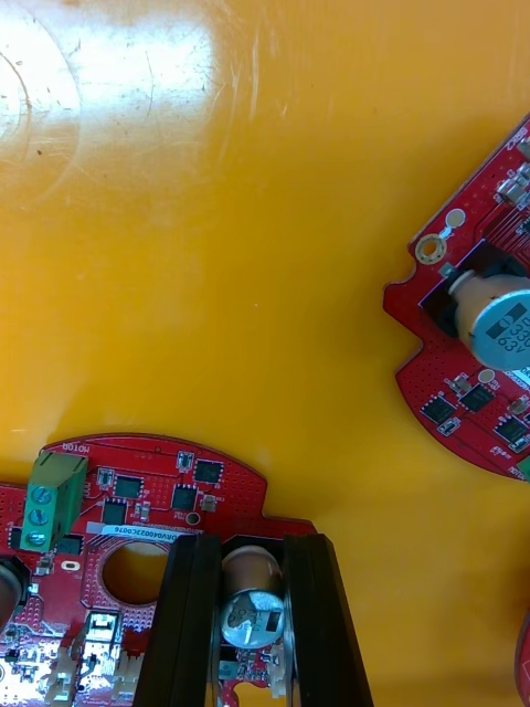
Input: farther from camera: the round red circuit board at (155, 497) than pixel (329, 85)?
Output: yes
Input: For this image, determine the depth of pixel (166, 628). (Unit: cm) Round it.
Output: 8cm
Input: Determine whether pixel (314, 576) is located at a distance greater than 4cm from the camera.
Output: yes
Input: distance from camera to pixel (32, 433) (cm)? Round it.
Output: 10cm
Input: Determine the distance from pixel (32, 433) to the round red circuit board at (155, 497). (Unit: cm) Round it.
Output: 3cm
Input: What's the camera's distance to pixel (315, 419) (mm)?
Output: 104mm
